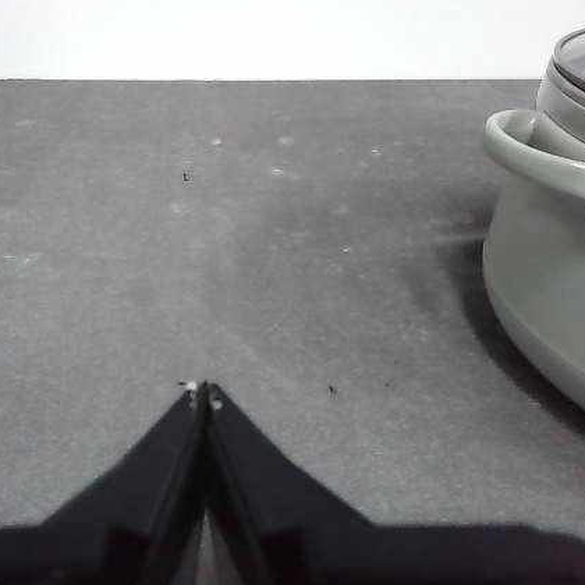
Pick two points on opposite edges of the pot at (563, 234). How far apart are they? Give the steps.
Actual span: about 16.6 cm
Opposite edges: (561, 39), (561, 389)
Apparent span = 389 - 39 = 350 px
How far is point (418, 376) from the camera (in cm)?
31.5
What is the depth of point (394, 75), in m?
0.754
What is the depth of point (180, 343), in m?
0.335
